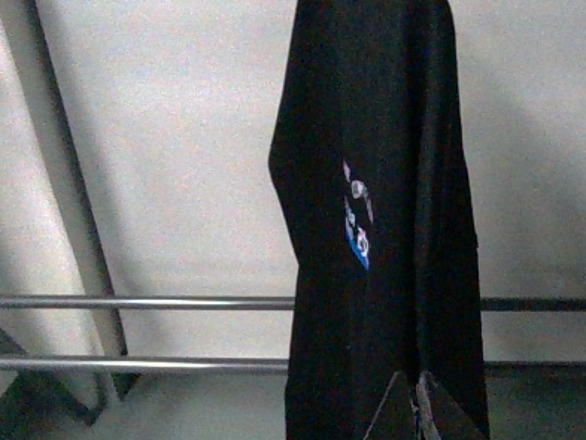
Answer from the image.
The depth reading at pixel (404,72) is 0.7 feet.
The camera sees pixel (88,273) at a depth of 4.8 feet.
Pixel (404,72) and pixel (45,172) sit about 4.0 feet from each other.
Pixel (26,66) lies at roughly 4.0 feet from the camera.
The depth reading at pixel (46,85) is 4.2 feet.
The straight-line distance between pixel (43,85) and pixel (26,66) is 0.2 feet.
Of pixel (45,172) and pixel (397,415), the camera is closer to pixel (397,415).
